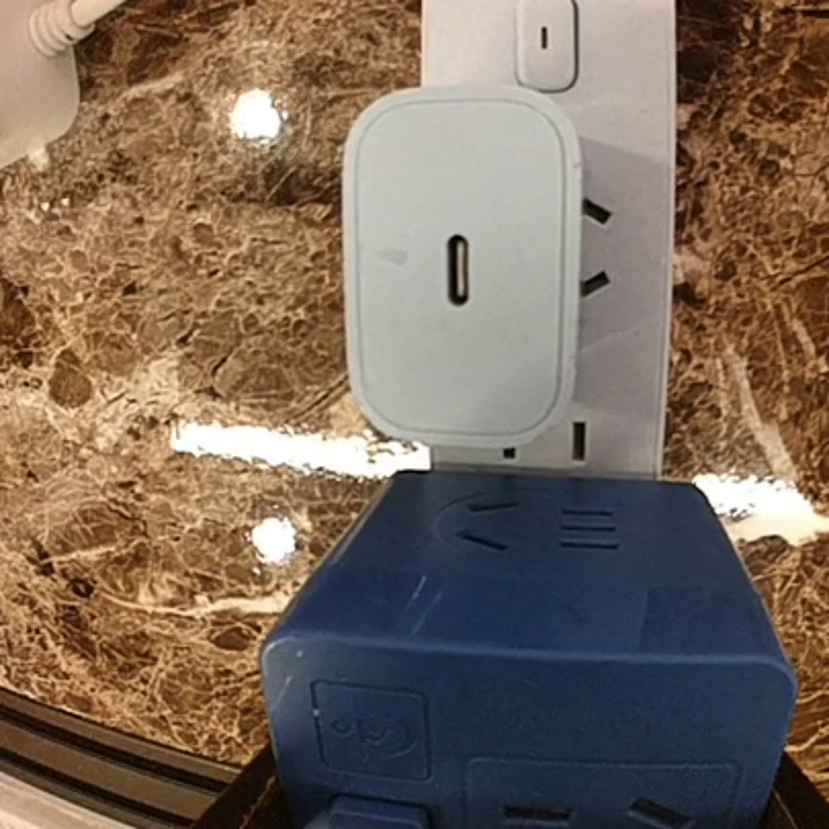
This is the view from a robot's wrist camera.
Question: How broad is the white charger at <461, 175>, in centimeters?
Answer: 3 cm, roughly.

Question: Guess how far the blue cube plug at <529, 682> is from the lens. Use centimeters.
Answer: Roughly 7 cm.

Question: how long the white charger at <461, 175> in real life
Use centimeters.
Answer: My estimate is 4 cm.

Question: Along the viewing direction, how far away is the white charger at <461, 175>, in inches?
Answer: Estimated at 3 in.

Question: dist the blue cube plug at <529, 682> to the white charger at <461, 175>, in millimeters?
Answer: Close to 55 mm.

